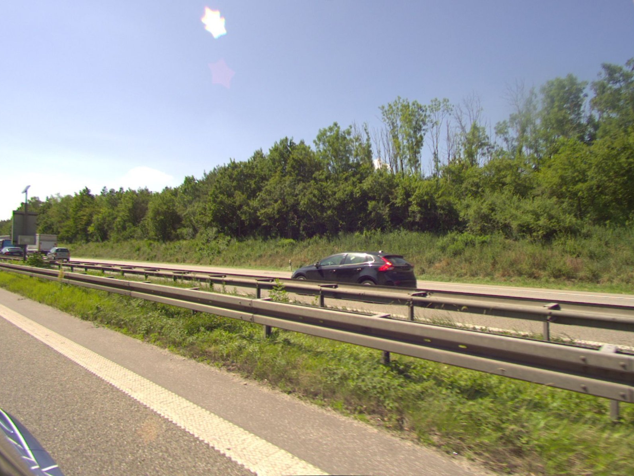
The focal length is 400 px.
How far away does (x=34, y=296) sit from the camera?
10960 millimetres

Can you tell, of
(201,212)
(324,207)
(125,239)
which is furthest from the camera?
(125,239)

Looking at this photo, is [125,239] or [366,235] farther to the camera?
[125,239]

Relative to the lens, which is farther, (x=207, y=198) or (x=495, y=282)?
(x=207, y=198)

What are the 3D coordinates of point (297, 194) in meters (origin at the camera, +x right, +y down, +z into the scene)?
(-2.20, -4.81, 45.48)

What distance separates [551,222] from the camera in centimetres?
2437

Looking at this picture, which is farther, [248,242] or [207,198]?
[207,198]

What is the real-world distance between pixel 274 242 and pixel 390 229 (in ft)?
51.9

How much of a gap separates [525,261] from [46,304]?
931 inches

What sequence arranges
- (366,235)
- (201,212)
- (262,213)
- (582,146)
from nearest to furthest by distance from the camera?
1. (582,146)
2. (366,235)
3. (262,213)
4. (201,212)

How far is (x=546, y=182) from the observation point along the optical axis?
26.8 m

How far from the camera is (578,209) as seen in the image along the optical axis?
89.0 ft

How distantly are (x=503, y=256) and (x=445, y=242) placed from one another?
492 centimetres

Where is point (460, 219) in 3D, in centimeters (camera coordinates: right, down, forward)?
(1144, -143, 3121)

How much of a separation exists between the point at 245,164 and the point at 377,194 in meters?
24.8

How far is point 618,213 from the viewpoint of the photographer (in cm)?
2417

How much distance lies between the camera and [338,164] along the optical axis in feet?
153

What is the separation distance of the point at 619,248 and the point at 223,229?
145 feet

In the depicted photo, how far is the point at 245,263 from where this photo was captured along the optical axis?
43270 millimetres

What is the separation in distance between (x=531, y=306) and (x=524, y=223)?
23095mm

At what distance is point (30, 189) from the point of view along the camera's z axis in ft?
68.5

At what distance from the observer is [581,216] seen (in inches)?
1034

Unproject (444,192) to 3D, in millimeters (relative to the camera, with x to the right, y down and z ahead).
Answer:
(10522, -3644, 32196)
